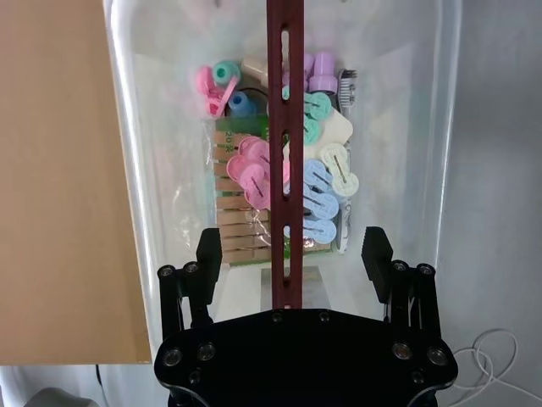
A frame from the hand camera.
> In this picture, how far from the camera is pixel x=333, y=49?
31.4cm
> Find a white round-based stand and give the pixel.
The camera can't see the white round-based stand from here.
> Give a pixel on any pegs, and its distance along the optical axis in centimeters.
x=313, y=198, 32.0cm
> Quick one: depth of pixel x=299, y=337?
11.4cm
